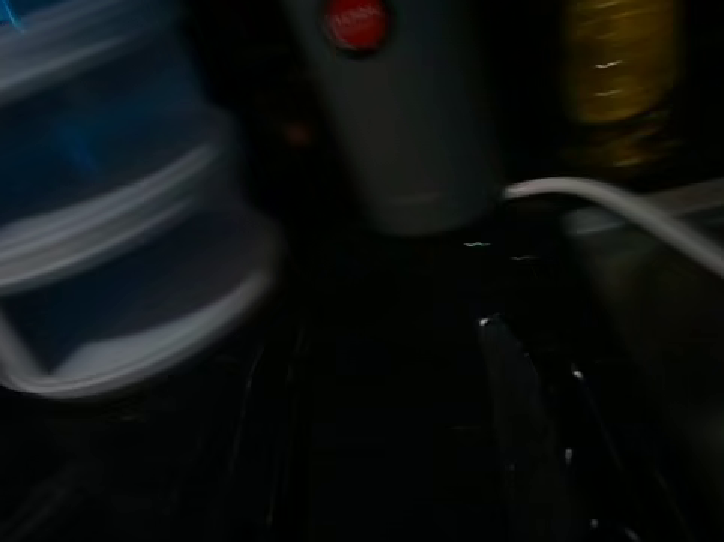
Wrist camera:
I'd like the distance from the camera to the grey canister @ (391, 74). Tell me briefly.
Close to 36.9 centimeters.
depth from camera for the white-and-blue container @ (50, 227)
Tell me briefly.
34.2 centimeters, roughly.
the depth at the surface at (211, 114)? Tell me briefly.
Looks like 41.6 centimeters.
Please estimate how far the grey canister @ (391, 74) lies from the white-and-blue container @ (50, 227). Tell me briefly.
Approximately 21.9 centimeters.
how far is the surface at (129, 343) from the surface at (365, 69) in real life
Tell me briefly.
Straight line: 22.6 centimeters.
